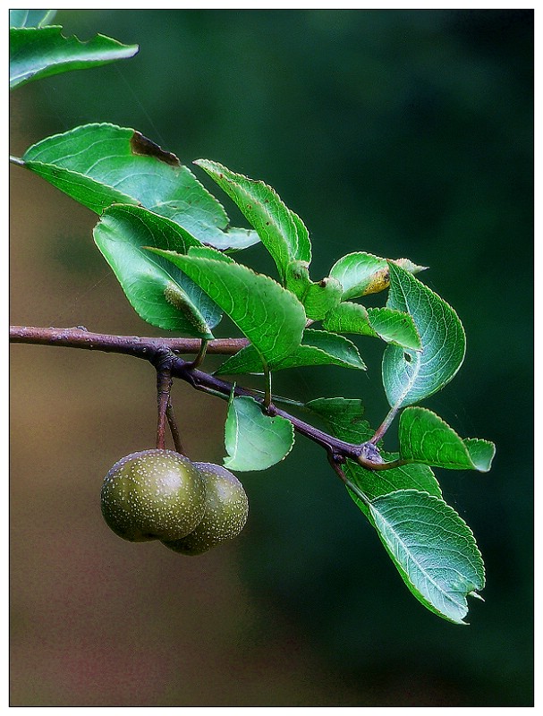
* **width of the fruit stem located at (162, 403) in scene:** 3 millimeters
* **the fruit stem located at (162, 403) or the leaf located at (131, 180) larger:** The leaf
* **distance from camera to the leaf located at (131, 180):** 274 millimeters
